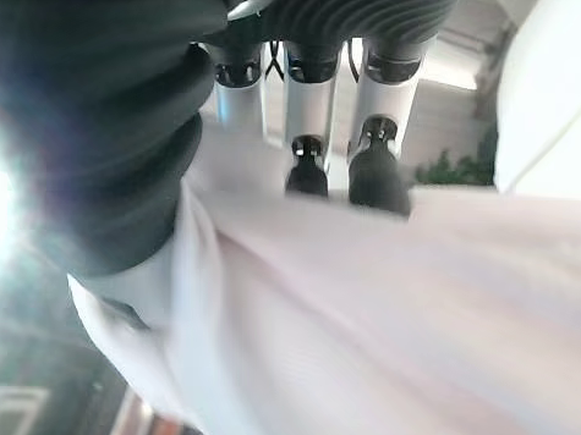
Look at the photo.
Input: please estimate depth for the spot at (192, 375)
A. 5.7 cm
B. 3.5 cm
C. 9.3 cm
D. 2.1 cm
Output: C
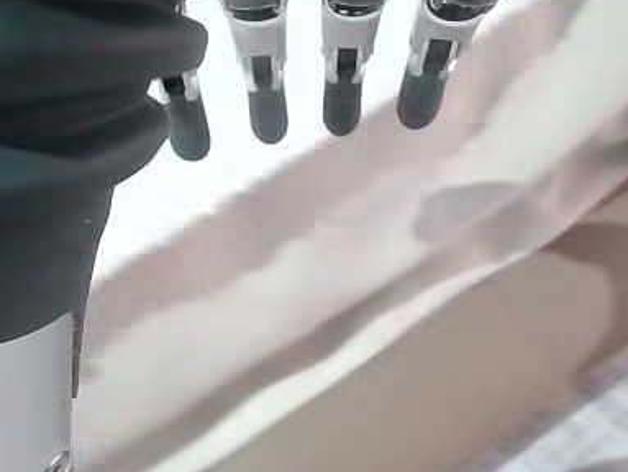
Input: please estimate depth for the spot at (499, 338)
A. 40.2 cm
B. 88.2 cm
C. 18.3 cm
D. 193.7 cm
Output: A
